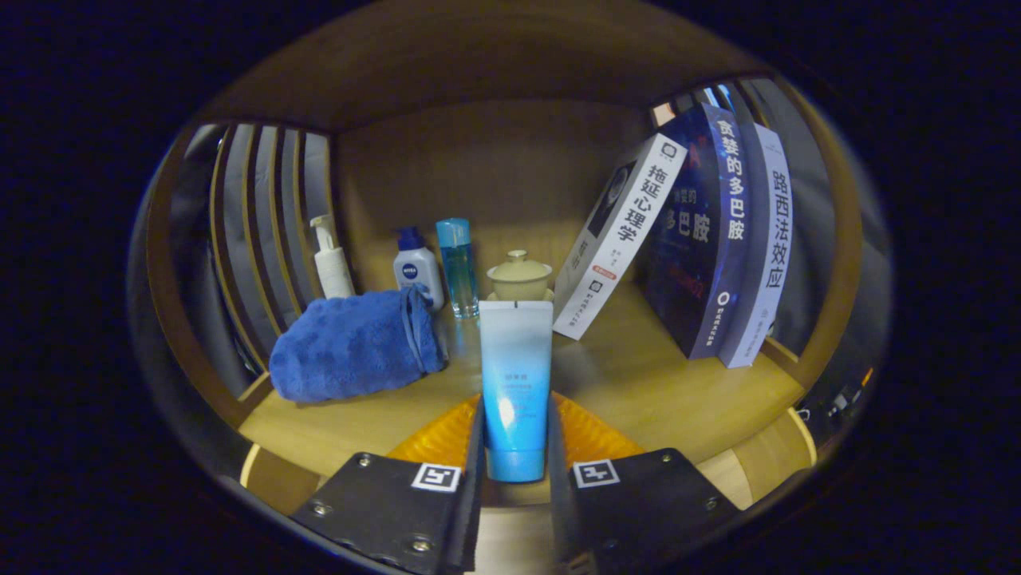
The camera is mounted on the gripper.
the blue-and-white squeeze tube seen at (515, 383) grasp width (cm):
3.3
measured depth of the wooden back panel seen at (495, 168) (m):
0.343
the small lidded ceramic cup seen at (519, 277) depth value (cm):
29.8
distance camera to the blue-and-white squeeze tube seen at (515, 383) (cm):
12.0
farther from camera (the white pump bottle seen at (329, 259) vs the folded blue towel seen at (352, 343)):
white pump bottle
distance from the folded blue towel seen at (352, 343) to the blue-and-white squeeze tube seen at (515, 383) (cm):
14.4
